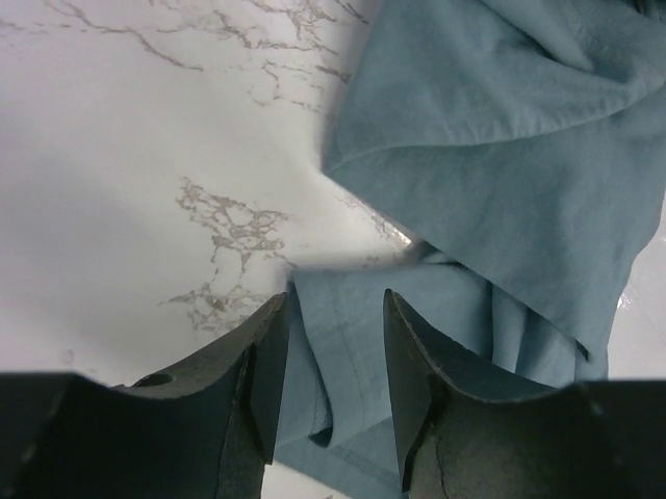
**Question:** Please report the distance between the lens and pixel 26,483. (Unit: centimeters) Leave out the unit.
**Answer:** 3.1

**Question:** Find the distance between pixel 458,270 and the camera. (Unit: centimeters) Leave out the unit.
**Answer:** 20.8

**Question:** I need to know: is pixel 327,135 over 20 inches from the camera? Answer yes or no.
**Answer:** No.

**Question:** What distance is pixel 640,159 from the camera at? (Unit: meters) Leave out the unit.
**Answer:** 0.199

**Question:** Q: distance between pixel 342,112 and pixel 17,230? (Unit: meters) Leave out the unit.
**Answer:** 0.138

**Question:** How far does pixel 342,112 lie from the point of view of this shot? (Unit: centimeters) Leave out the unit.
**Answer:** 17.6

